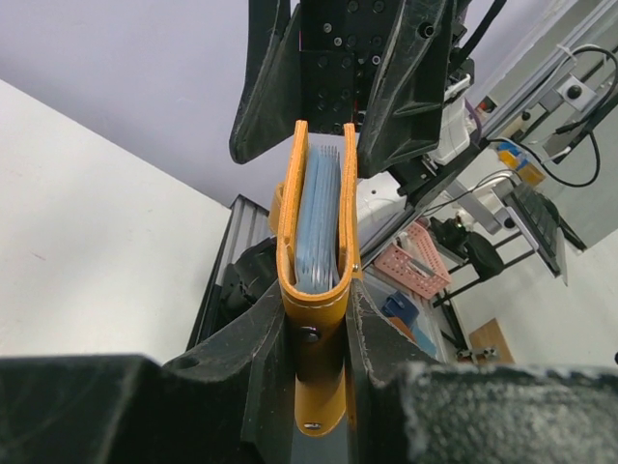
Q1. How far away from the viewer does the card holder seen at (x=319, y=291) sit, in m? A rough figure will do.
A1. 0.10 m

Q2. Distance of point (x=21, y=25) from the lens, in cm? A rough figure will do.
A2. 70 cm

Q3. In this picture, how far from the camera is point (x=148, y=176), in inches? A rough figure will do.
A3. 30 in

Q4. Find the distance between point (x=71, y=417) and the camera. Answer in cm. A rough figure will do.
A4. 3 cm

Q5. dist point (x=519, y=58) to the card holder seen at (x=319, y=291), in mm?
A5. 888 mm

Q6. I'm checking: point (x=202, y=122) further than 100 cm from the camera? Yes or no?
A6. no

